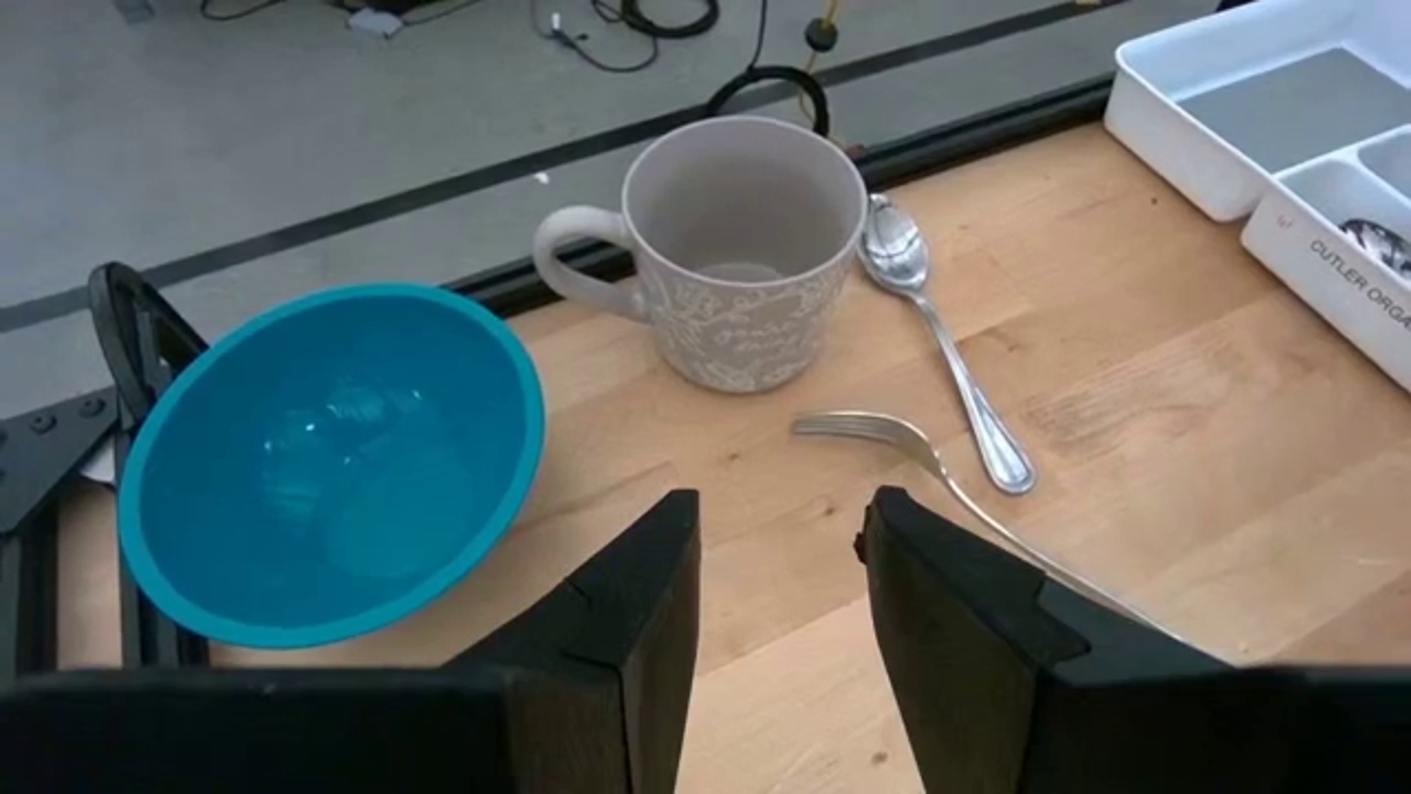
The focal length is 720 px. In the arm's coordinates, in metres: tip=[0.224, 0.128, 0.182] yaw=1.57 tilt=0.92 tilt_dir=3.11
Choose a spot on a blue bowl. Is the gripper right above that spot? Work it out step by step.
Blue bowl: pixel (334, 466)
Where the gripper would land: (714, 727)
Error right in the image ~ -0.170 m
Error up in the image ~ 0.104 m
Image right, in the arm's axes = (cos(yaw), sin(yaw)) = (cos(1.57), sin(1.57)) = (0.001, 1.000)
Image up, in the arm's axes = (-sin(yaw), cos(yaw)) = (-1.000, 0.001)
Move = error right * image right + error up * image up = -0.170 * (0.001, 1.000) + 0.104 * (-1.000, 0.001) = (-0.104, -0.170) m
Goal = tip + move = (0.224, 0.128) + (-0.104, -0.170) = (0.120, -0.042) m
Length of the move = sqrt((-0.104)**2 + (-0.170)**2) = 0.199 m
Lined up (within 0.02 m)? 0.199 >= 0.02, so no
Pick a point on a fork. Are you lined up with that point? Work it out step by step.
Fork: pixel (887, 428)
Where the gripper would land: (714, 727)
Error right in the image ~ 0.082 m
Error up in the image ~ 0.131 m
Image right, in the arm's axes = (cos(yaw), sin(yaw)) = (cos(1.57), sin(1.57)) = (0.001, 1.000)
Image up, in the arm's axes = (-sin(yaw), cos(yaw)) = (-1.000, 0.001)
Move = error right * image right + error up * image up = 0.082 * (0.001, 1.000) + 0.131 * (-1.000, 0.001) = (-0.131, 0.082) m
Goal = tip + move = (0.224, 0.128) + (-0.131, 0.082) = (0.093, 0.210) m
Length of the move = sqrt((-0.131)**2 + 0.082**2) = 0.155 m
Lined up (within 0.02 m)? 0.155 >= 0.02, so no
